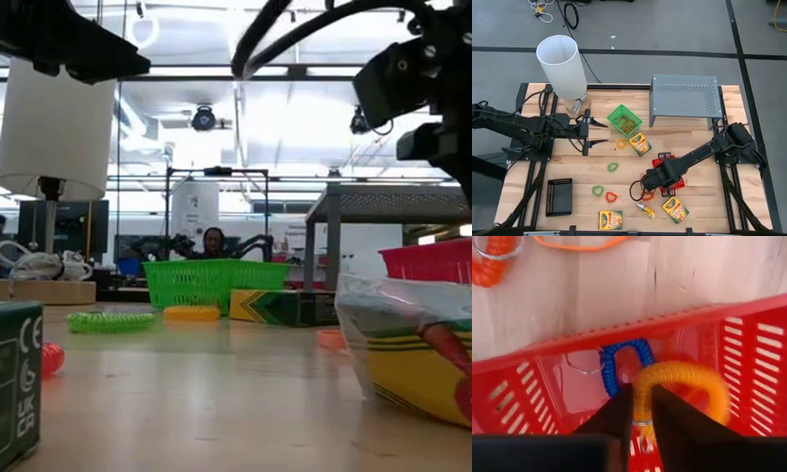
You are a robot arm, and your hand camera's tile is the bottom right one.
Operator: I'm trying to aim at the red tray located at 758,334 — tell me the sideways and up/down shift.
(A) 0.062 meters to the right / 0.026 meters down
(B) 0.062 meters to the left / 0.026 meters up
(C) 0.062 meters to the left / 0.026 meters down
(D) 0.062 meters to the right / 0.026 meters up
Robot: D
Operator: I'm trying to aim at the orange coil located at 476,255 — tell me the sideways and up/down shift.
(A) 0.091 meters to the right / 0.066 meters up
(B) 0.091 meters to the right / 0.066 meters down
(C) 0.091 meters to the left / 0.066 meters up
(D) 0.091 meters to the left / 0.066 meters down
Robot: C
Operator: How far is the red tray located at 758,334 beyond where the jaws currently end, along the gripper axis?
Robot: 0.017 meters
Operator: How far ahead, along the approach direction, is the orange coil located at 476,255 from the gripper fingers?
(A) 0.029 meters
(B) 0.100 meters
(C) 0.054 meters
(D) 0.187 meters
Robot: A
